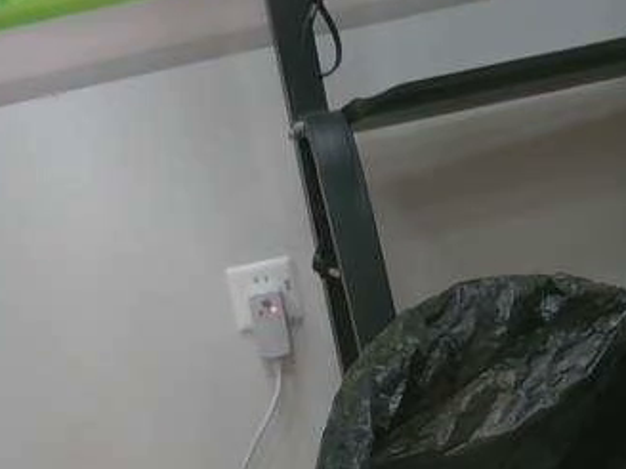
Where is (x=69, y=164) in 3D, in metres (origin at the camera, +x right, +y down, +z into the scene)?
(-0.307, -0.086, 0.949)

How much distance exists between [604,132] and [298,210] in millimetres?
413

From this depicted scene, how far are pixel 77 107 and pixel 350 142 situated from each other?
0.400m

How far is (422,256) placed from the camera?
1004mm

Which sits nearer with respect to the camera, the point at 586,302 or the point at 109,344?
the point at 586,302

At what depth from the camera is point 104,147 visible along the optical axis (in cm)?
95.1

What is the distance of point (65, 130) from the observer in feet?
3.102

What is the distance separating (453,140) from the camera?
3.267ft

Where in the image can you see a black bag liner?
(569,416)

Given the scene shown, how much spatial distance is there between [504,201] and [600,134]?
0.493 feet

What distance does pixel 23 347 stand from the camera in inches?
37.63

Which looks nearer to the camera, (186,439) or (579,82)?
(579,82)

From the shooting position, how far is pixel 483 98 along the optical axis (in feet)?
2.507

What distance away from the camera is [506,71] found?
690mm

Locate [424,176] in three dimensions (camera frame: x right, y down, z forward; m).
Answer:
(0.144, -0.073, 0.996)

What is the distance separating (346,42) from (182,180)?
0.268 m

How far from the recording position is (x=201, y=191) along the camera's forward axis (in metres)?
0.967

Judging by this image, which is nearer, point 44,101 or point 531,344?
point 531,344
